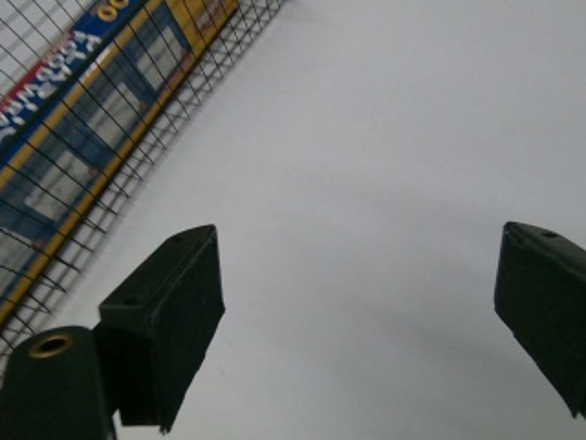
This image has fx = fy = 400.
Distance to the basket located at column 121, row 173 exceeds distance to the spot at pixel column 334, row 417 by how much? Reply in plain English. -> 10.3 cm more distance.
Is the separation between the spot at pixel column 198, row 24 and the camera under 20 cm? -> nope
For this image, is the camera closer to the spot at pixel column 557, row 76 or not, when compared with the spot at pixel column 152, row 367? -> nope
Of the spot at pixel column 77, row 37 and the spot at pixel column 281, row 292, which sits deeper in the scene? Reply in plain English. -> That's the spot at pixel column 77, row 37.
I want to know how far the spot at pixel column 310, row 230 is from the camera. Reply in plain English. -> It's 21.5 cm away.
